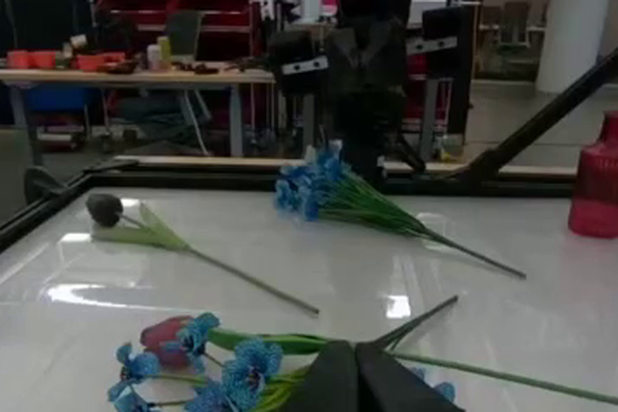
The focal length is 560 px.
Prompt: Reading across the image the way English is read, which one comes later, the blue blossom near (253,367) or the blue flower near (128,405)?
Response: The blue blossom.

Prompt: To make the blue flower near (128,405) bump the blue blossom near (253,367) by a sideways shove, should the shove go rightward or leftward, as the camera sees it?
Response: Rightward.

